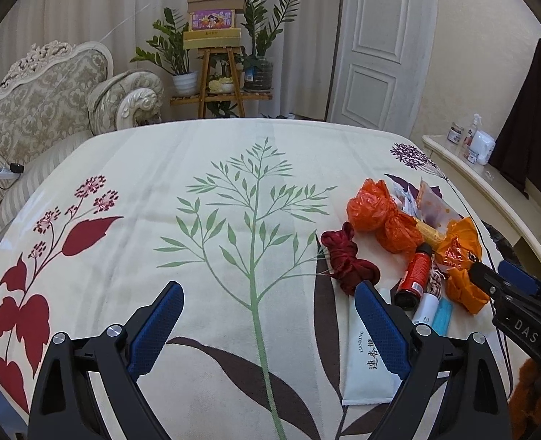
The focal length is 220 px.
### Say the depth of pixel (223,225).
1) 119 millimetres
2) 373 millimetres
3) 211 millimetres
3) 211 millimetres

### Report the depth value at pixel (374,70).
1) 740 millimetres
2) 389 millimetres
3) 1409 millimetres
3) 1409 millimetres

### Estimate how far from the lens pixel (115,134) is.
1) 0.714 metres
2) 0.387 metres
2) 0.387 metres

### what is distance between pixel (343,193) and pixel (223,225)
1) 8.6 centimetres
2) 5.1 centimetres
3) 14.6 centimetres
3) 14.6 centimetres

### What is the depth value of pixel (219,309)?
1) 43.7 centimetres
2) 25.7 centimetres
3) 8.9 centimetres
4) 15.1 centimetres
4) 15.1 centimetres

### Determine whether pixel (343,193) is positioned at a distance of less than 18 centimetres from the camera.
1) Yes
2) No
2) No

